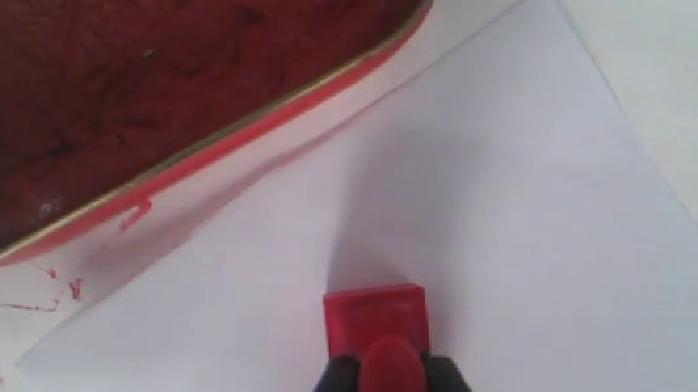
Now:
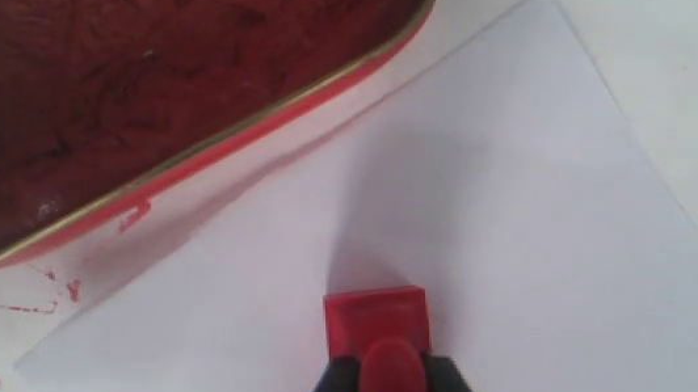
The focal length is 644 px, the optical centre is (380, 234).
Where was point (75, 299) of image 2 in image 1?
[77, 297]
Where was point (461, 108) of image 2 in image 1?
[461, 106]
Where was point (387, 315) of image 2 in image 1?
[387, 313]
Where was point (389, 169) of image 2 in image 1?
[388, 168]
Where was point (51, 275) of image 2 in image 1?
[53, 274]
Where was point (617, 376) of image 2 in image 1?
[617, 375]
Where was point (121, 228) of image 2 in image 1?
[122, 227]
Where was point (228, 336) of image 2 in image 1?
[229, 334]
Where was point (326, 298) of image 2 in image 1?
[325, 296]
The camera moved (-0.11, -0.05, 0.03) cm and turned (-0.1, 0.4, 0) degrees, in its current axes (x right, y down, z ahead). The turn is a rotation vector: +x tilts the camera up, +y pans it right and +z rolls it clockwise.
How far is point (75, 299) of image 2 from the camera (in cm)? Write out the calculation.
Match in image 1: (77, 297)
Lens distortion: small
Without the rotation = (77, 297) rotated by (0.1, -0.4, 0) degrees = (72, 296)
Parallax in x = 72 − 75 = -3 px, too small to triangulate
Depth ≈ 14.1 cm
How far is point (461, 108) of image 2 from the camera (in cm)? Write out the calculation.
Match in image 1: (461, 106)
Lens distortion: small
Without the rotation = (461, 106) rotated by (0.1, -0.4, 0) degrees = (456, 105)
Parallax in x = 456 − 461 = -5 px, too small to triangulate
Depth ≈ 14.7 cm
